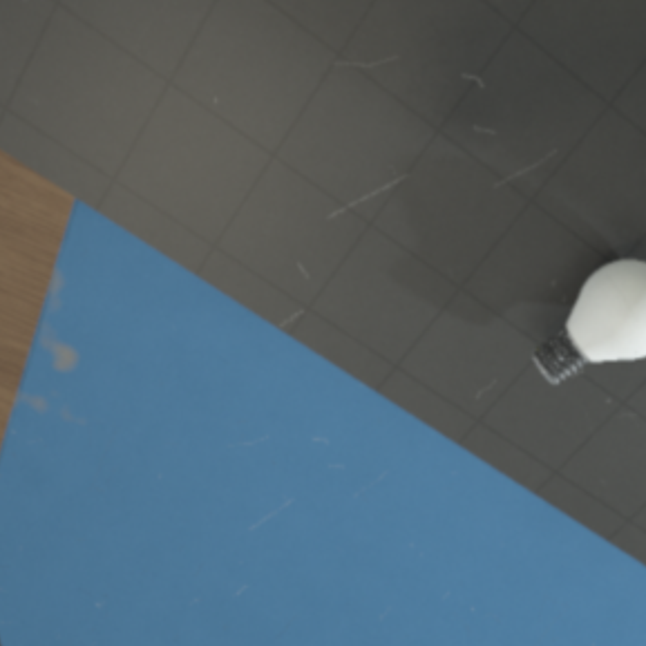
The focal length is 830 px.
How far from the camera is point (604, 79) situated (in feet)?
0.765

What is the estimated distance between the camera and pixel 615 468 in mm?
283

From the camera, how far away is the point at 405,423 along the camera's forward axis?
0.949 feet

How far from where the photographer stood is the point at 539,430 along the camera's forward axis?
0.922 feet

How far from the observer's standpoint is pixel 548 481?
0.948ft

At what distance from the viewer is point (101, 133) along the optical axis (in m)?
0.259

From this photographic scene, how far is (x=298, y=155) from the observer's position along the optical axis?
25.4cm

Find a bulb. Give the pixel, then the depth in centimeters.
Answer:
[613, 320], 23.2 centimeters

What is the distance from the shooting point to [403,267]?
0.865 ft

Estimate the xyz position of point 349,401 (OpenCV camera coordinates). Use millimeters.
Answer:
(10, 27, 288)

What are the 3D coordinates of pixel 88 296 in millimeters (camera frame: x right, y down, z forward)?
(-76, -8, 284)
